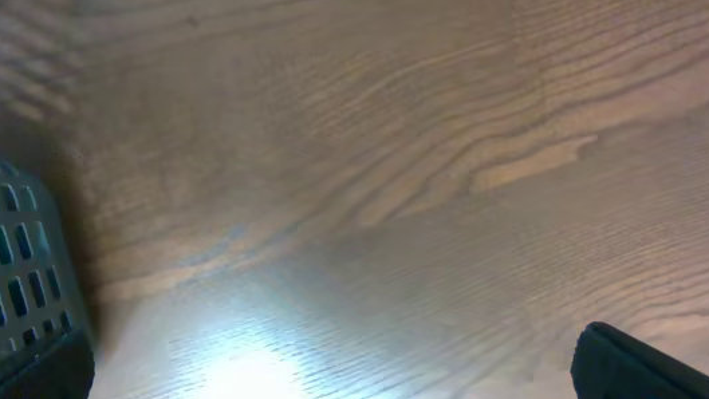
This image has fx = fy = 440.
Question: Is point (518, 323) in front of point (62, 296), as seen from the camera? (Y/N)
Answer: N

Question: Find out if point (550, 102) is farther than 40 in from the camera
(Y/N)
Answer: N

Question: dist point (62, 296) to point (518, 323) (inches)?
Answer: 15.2

